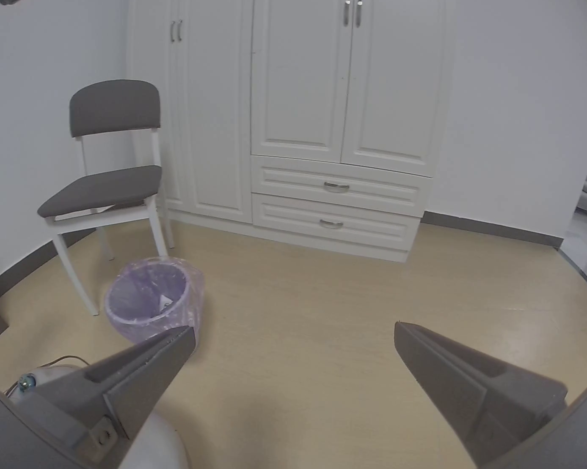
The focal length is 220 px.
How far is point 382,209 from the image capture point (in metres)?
0.92

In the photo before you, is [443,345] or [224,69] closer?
[443,345]

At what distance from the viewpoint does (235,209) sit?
1114mm

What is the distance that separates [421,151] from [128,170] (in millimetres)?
1170

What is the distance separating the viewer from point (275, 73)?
742mm

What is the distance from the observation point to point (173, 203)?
3.954 feet

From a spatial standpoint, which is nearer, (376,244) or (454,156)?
(376,244)

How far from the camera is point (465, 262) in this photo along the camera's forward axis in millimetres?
1054

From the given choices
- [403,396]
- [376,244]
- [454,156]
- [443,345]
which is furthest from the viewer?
[454,156]

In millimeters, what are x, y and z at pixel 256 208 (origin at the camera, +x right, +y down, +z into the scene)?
(-183, -129, 1081)

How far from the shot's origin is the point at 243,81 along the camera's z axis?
30.72 inches

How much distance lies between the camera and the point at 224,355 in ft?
1.97

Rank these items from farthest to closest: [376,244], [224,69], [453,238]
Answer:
[453,238]
[376,244]
[224,69]

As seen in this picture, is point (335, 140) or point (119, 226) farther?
point (119, 226)

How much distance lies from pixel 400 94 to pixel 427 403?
1018 mm

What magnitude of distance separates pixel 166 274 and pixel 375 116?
0.90 m

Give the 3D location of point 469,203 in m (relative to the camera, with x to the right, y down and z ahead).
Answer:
(1.232, -0.196, 1.279)

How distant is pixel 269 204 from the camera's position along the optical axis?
1.05 m

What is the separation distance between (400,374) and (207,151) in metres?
1.19

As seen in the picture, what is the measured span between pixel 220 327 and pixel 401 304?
682mm

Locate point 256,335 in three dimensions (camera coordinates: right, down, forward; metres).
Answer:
(-0.119, 0.327, 0.674)

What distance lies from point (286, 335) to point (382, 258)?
63.1 cm

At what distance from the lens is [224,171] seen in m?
1.02
